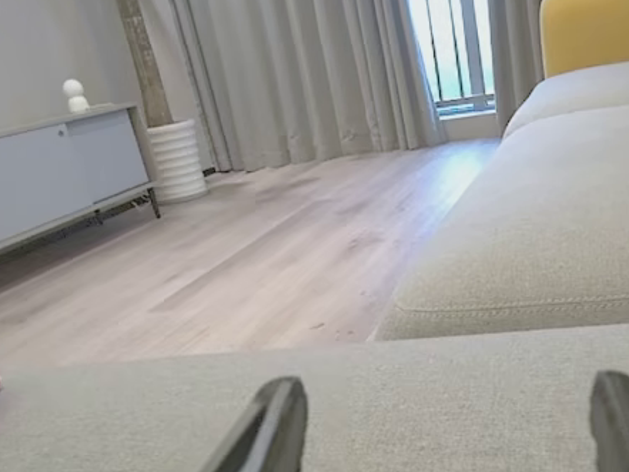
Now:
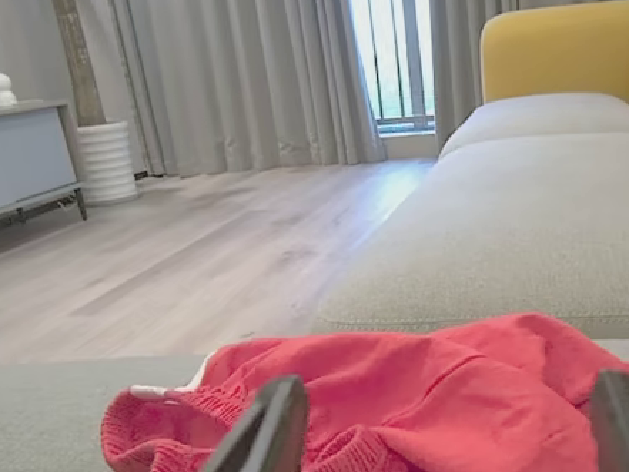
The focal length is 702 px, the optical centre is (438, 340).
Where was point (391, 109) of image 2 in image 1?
[450, 90]
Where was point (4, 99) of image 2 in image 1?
[77, 104]
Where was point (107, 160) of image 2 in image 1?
[176, 158]
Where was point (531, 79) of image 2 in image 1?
[594, 49]
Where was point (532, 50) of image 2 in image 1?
[595, 19]
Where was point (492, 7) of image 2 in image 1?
out of view
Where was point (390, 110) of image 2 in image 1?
[449, 92]
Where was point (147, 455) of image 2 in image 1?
hidden
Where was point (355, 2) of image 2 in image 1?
out of view
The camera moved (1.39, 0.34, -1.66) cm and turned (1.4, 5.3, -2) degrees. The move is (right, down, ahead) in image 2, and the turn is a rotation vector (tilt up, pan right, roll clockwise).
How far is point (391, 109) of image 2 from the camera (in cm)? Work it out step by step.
Match in image 1: (450, 90)
Lens distortion: small
Corrected for the turn = (450, 90) rotated by (-1.4, -5.3, 2) degrees = (394, 108)
Disparity in x = 394 − 391 = 3 px, too small to triangulate
Depth by eye ≈ 393.1 cm
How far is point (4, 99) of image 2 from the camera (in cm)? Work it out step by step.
Match in image 1: (77, 104)
Lens distortion: small
Corrected for the turn = (77, 104) rotated by (-1.4, -5.3, 2) degrees = (3, 97)
Disparity in y = 97 − 99 = -2 px, too small to triangulate
Depth by eye ≈ 285.5 cm
